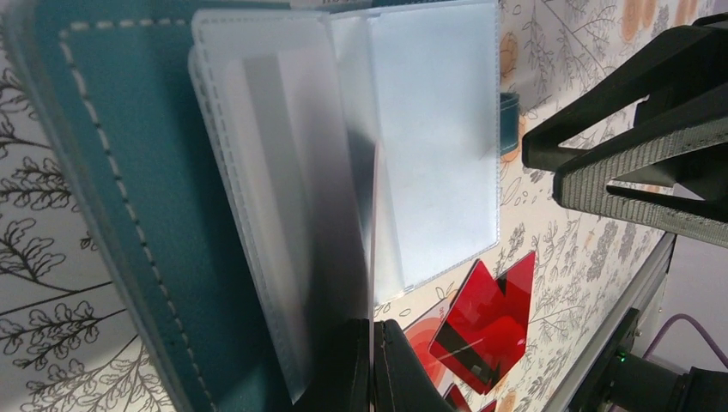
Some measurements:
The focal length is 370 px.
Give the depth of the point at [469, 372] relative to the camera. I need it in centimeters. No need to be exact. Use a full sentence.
From the viewpoint of this photo, the point at [469, 372] is 21 centimeters away.

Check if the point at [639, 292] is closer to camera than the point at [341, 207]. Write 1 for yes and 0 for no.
0

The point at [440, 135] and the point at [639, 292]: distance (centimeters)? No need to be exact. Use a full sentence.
The straight-line distance between the point at [440, 135] and the point at [639, 292] is 54 centimeters.

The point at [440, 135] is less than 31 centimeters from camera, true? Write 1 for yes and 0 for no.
1

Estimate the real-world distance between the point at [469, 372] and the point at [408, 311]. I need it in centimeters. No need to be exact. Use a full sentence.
The distance separating the point at [469, 372] and the point at [408, 311] is roughly 8 centimeters.

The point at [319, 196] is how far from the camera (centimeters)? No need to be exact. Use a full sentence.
In camera coordinates, the point at [319, 196] has a depth of 8 centimeters.

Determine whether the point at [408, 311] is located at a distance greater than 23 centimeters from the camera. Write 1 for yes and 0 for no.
0

